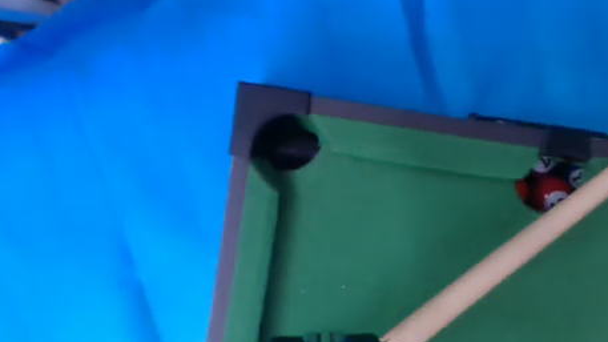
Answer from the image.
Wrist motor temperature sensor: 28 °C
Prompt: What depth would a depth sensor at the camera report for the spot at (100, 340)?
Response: 41.3 cm

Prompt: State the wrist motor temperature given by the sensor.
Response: The wrist motor temperature is 28 °C.

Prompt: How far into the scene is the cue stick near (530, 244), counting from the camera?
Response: 30.4 cm

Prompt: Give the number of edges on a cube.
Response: 12 edges

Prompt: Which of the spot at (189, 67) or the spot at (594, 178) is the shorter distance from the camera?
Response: the spot at (594, 178)

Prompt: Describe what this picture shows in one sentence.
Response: A corner of a miniature pool table with a green surface sits on blue fabric, with a light wooden stick reaching across it and a few balls near a pocket on the right.

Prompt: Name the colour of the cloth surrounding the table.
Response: Bright blue

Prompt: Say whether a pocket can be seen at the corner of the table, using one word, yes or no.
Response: Yes

